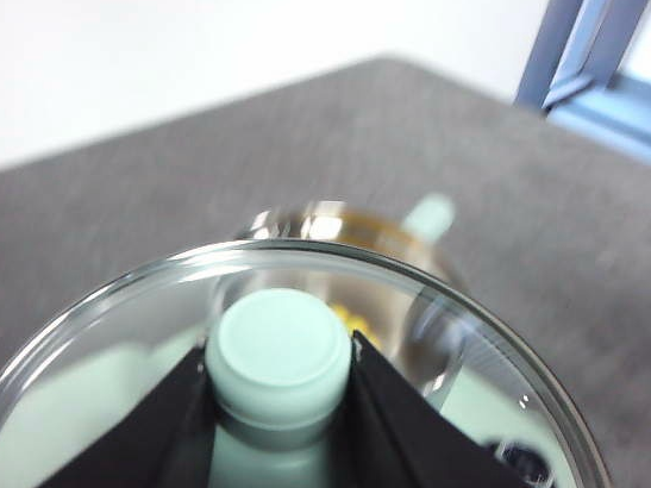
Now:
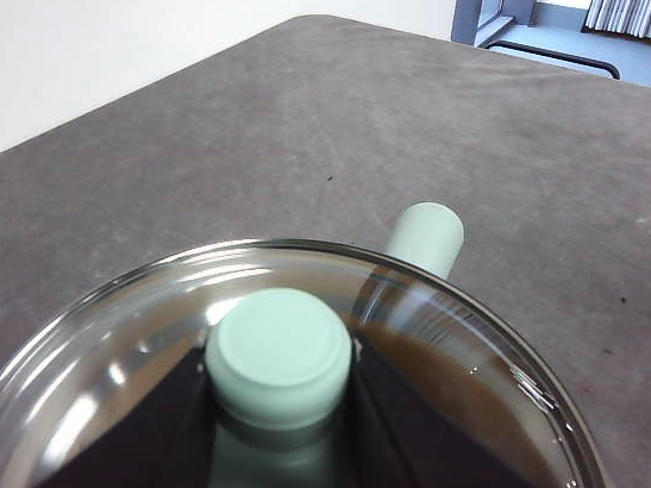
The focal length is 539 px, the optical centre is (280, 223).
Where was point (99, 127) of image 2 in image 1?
[219, 115]
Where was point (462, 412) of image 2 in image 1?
moved
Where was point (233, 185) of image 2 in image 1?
[310, 174]
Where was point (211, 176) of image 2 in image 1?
[295, 165]
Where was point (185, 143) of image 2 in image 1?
[280, 138]
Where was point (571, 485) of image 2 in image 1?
moved
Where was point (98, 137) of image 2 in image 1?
[218, 121]
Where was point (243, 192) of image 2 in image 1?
[316, 180]
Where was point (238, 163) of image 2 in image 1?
[316, 160]
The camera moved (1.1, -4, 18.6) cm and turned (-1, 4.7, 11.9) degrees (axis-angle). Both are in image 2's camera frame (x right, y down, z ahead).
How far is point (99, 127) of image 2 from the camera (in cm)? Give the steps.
Match in image 1: (219, 115)
Lens distortion: small
With the camera's turn undone = (219, 115) rotated by (1, -4.7, -11.9) degrees = (151, 123)
Parallax in x = 151 − 99 = 52 px
Pixels from centre = 151 − 280 = -129 px
Depth = (focal length × move right − pixels from centre × move ahead) ÷ parallax = (539 × 1.1 − (-129) × 18.6) ÷ 52 = (592.9 − (-2399.4)) ÷ 52 = 2992.3 ÷ 52 = 57.5 cm
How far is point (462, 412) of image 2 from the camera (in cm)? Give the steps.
Match in image 1: it moved, so can't triangulate
Depth ≈ 15.6 cm
